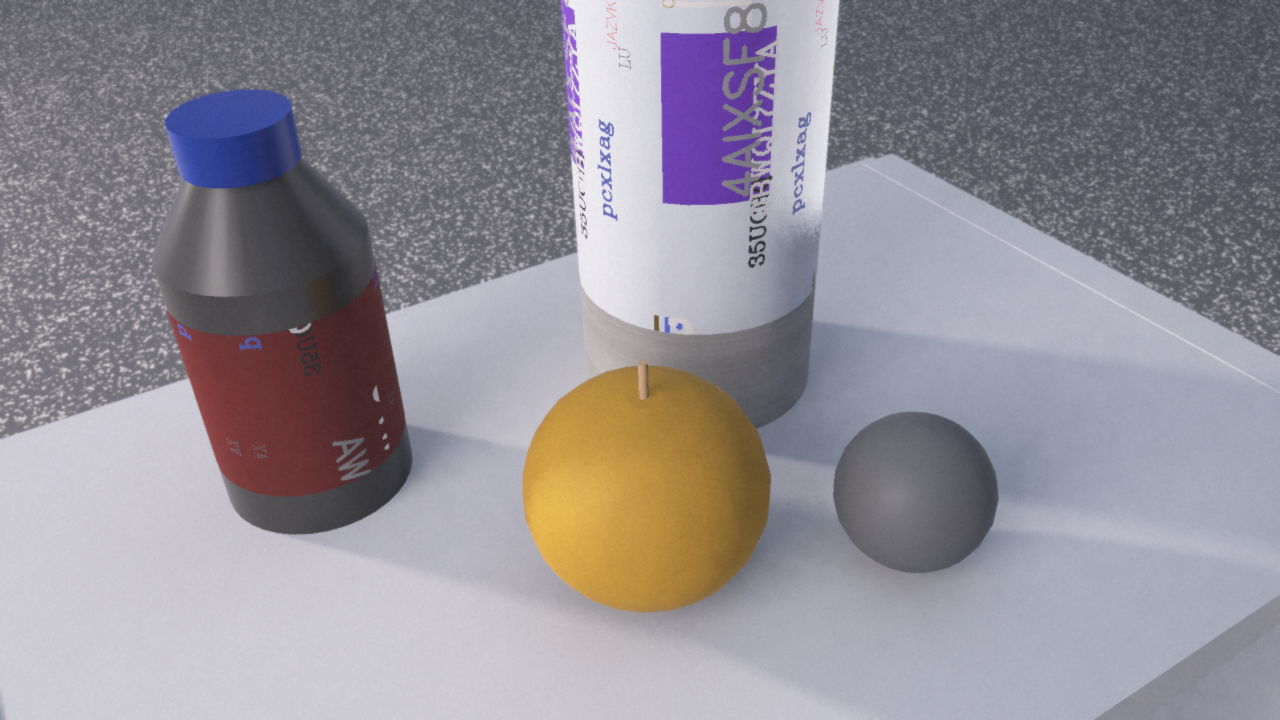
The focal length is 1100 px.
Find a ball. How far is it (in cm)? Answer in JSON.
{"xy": [915, 492], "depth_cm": 27.3}
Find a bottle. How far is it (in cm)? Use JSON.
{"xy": [279, 320], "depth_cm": 27.5}
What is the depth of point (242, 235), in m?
0.268
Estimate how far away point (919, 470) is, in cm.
27.4
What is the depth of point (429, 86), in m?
2.217
